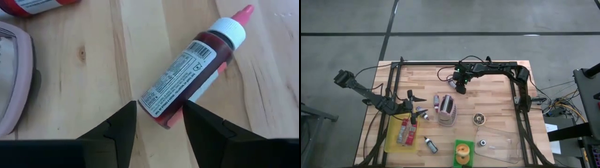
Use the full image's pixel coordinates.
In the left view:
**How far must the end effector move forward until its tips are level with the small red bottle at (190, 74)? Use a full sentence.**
Along the tool axis, the small red bottle at (190, 74) sits beyond the tool tip by 0.5 cm.

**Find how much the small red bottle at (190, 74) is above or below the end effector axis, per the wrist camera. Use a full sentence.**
In the tool frame, the small red bottle at (190, 74)'s up/down displacement from the approach line is 2.4 cm up.

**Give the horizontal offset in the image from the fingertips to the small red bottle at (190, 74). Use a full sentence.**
Centering the tool tip on the small red bottle at (190, 74) calls for a sideways translation of 1.8 cm right.

